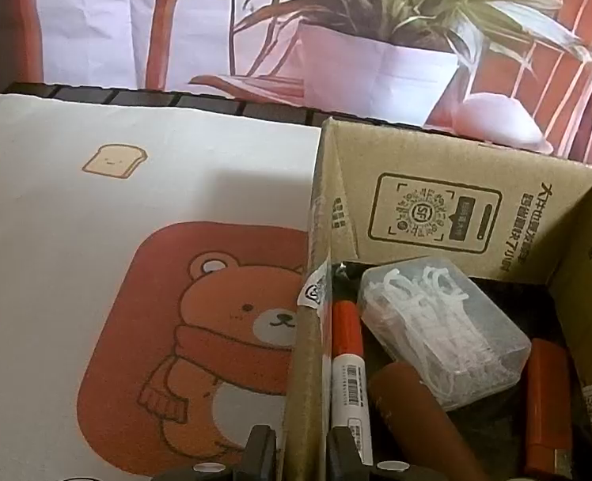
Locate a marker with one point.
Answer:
(347, 366)

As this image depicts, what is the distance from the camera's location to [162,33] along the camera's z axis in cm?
50.7

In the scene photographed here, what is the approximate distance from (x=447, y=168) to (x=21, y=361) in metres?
0.238

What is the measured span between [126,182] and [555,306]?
0.966ft

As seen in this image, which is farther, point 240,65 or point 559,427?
point 240,65

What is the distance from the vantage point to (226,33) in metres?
0.502

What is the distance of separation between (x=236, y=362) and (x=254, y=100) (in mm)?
321

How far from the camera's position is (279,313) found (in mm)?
312

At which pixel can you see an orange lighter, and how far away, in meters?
(548,406), 0.248 meters

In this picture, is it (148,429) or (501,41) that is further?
(501,41)

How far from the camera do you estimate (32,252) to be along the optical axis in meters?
0.333

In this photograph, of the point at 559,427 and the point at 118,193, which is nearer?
the point at 559,427

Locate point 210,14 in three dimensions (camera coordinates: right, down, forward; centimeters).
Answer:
(-7.5, -20.1, 49.2)

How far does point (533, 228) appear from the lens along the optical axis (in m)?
0.317

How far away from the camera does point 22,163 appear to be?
0.412 metres

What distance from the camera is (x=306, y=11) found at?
0.482 meters

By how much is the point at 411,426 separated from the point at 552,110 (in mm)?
394

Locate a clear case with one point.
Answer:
[442, 331]

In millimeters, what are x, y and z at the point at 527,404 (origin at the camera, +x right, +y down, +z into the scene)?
(111, 76, 257)

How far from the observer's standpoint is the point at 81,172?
40.7cm
